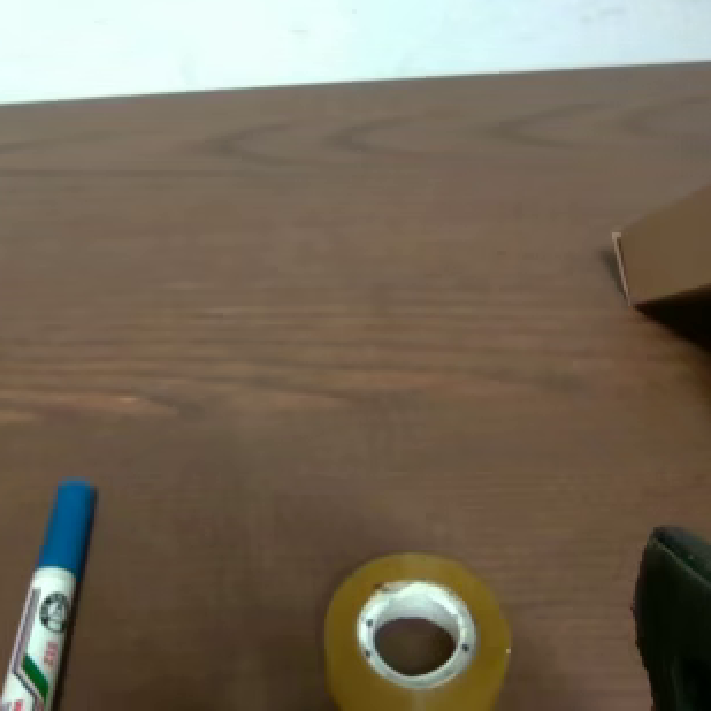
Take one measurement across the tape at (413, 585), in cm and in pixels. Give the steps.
Actual span ≈ 5.6 cm
Edge pixels: (325, 632), (509, 632)
Span in the image = 509 − 325 = 184 px
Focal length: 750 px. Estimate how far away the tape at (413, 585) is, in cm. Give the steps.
Depth = focal length × actual span ÷ span in the image = 750 × 5.6 ÷ 184 = 22.8 cm
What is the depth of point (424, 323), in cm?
36.7
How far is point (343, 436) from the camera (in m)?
0.315
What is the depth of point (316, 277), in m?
0.403
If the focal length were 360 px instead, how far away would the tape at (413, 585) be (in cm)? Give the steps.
Depth = focal length × actual span ÷ span in the image = 360 × 5.6 ÷ 184 = 11.0 cm
